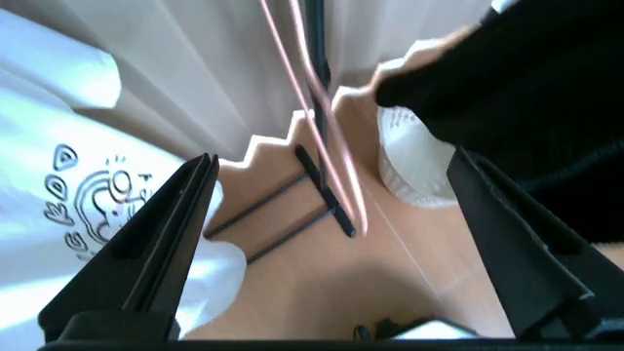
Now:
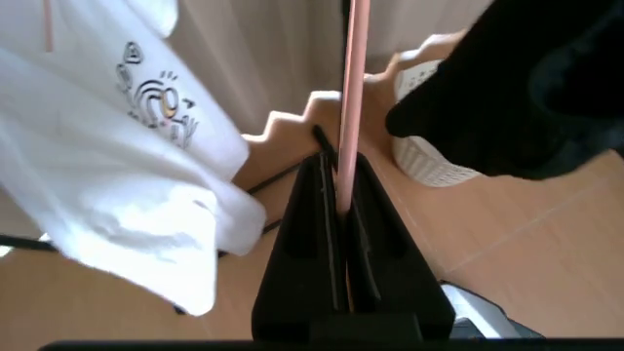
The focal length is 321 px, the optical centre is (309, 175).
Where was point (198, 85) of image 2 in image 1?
[155, 150]
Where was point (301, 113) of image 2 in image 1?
[285, 136]
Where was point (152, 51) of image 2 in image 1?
[88, 140]
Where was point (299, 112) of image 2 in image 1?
[283, 135]
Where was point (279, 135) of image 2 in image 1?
[262, 159]
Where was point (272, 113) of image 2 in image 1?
[253, 138]
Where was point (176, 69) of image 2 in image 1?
[123, 149]
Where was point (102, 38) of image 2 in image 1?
[17, 159]
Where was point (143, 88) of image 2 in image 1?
[84, 187]
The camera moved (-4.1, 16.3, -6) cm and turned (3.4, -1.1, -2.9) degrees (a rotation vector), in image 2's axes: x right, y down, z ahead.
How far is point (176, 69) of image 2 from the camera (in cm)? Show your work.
Same point in image 1: (123, 149)
Lens distortion: small
With the camera's turn undone = (123, 149) rotated by (-3.4, 1.1, 2.9) degrees = (133, 159)
Shift in y = 159 − 69 = 90 px
Pixels from centre = 159 − 175 = -16 px
Depth = (focal length × move down − pixels from centre × move ahead) / shift = (321 × 16.3 − (-16) × (-6)) / 90 = (5232.3 − 96) / 90 = 5136.3 / 90 = 57.1 cm
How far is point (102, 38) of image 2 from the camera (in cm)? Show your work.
Same point in image 1: (17, 159)
Lens distortion: small
With the camera's turn undone = (17, 159) rotated by (-3.4, 1.1, 2.9) degrees = (29, 164)
Shift in y = 164 − 38 = 126 px
Pixels from centre = 164 − 175 = -11 px
Depth = (focal length × move down − pixels from centre × move ahead) / shift = (321 × 16.3 − (-11) × (-6)) / 126 = (5232.3 − 66) / 126 = 5166.3 / 126 = 41.0 cm
